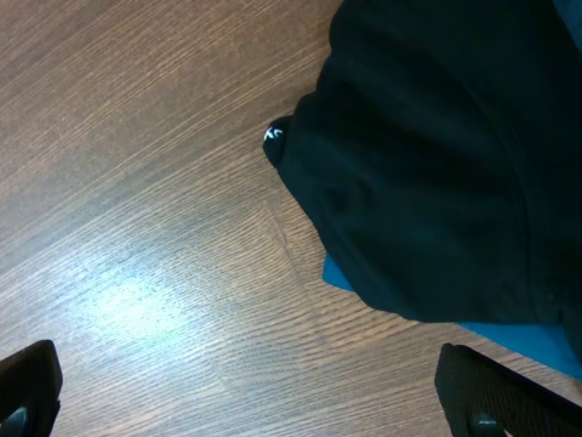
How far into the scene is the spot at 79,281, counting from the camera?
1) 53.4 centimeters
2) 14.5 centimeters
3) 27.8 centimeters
3)
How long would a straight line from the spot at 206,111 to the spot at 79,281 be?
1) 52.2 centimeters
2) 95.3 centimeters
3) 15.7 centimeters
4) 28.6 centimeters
3)
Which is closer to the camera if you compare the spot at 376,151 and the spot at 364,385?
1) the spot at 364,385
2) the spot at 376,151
2)
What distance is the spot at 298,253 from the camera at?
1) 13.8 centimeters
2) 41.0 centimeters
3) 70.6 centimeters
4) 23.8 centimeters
4)
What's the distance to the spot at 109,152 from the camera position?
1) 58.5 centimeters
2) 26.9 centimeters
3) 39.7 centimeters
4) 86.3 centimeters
2)
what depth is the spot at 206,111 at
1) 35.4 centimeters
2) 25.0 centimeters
2)
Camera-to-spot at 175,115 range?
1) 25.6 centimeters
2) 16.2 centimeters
1)
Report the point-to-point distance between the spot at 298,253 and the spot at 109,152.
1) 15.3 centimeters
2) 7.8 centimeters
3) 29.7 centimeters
1)
